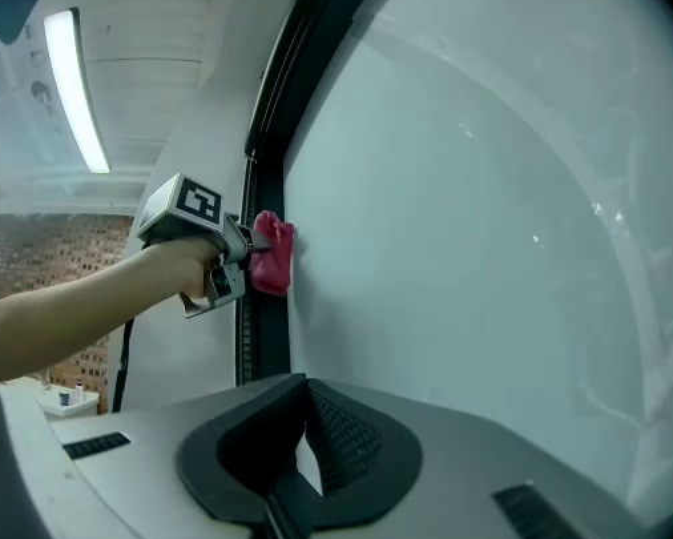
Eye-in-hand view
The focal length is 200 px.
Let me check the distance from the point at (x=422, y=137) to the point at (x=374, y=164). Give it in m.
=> 0.06
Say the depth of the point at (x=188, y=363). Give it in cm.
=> 31
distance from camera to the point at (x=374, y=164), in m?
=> 0.19
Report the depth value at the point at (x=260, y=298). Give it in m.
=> 0.36
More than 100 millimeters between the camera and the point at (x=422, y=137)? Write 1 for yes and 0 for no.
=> 1
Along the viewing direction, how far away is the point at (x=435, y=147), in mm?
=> 133
